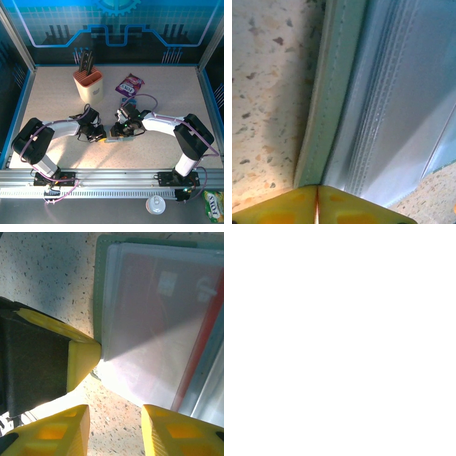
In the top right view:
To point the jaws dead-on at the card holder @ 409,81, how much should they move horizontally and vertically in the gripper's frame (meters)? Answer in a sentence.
In the plane at right angles to the fingers, the tool must move to align with the card holder @ 409,81 by 0.03 m right and 0.05 m up.
